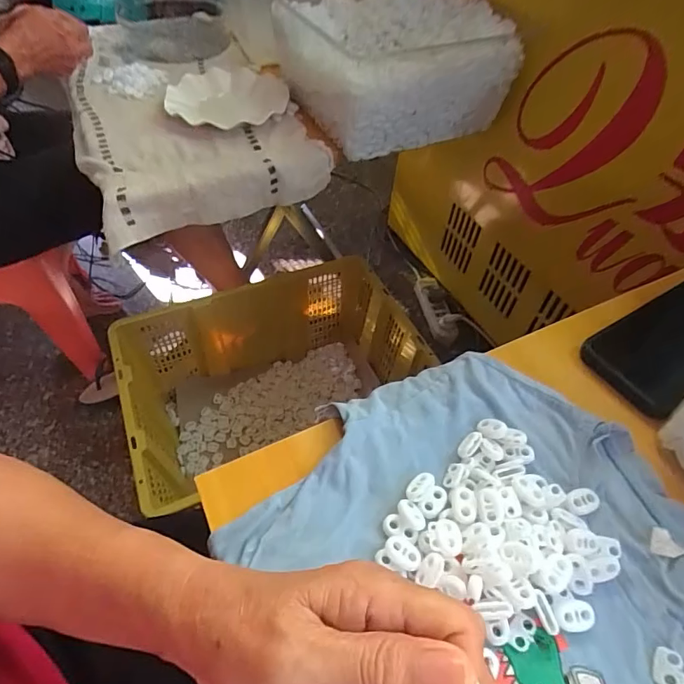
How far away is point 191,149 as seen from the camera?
2.031ft

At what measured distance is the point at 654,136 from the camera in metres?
0.738

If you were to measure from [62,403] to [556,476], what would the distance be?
92.5 cm

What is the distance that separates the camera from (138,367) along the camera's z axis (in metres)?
0.828

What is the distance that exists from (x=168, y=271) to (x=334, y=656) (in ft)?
3.677

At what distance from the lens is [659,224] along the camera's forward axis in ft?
1.846

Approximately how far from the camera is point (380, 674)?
16.0 cm

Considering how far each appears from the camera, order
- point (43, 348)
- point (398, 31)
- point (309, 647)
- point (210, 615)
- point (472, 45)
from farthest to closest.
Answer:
1. point (43, 348)
2. point (398, 31)
3. point (472, 45)
4. point (210, 615)
5. point (309, 647)

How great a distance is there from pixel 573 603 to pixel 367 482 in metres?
0.134

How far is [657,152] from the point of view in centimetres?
75.7

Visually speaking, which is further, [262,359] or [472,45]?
[262,359]

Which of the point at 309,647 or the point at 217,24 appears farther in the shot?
the point at 217,24

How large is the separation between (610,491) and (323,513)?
7.56 inches

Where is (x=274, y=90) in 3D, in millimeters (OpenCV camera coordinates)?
(-107, -398, 710)

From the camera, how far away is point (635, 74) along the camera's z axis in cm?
52.2

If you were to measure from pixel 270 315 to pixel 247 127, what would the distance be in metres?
0.342

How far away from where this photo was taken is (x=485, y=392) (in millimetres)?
354

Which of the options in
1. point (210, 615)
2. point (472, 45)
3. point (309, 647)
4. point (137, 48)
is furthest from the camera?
point (137, 48)

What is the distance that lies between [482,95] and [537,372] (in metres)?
0.430

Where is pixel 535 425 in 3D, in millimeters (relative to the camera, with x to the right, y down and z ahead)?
(142, 61, 342)

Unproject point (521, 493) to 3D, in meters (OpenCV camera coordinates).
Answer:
(0.115, 0.098, 0.299)

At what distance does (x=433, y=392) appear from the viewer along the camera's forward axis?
1.150ft

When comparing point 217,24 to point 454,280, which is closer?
point 217,24
